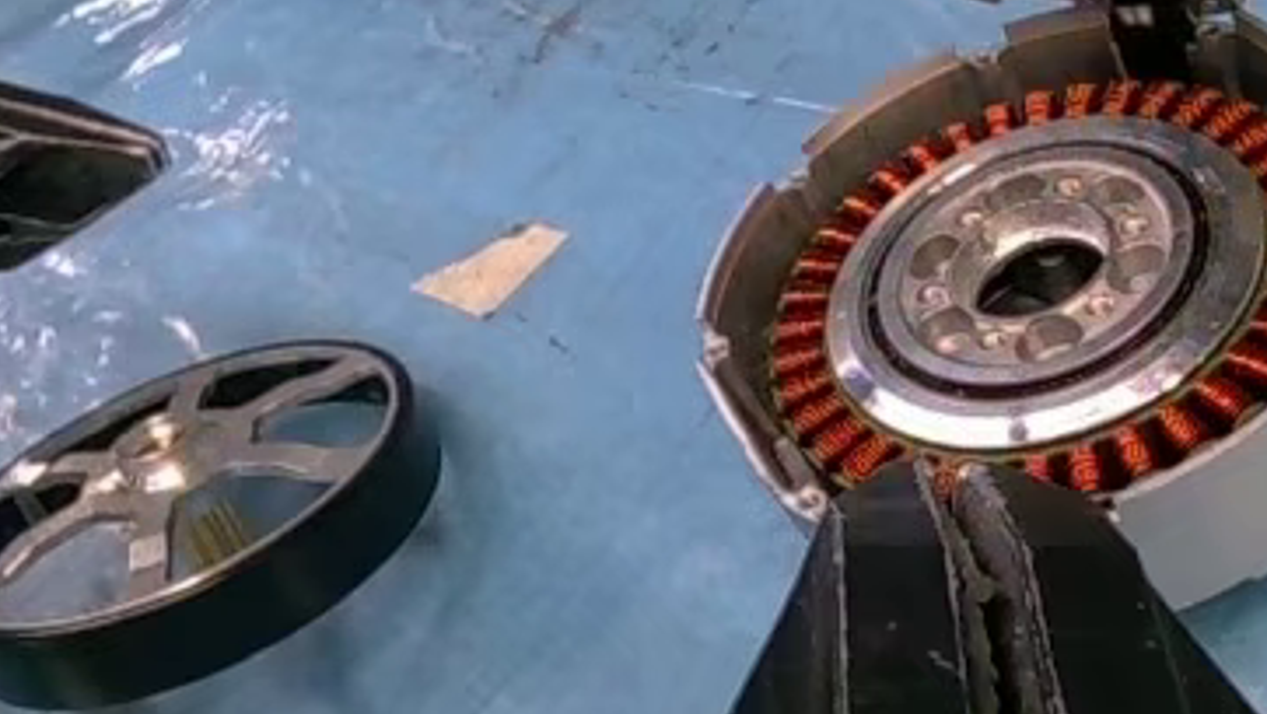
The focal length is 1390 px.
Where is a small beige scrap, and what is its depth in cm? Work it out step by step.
Pixel: (477, 281)
Endpoints: (446, 302), (566, 237)
Apparent size = √((566 − 446)² + (302 − 237)²) = 136 px
Physical size ≈ 2.8 cm
Distance from the camera = focal length × physical size ÷ apparent size = 1390 × 2.8 ÷ 136 = 28.6 cm
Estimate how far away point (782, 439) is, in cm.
17.0
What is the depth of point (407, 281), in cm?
28.4
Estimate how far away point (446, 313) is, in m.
0.272
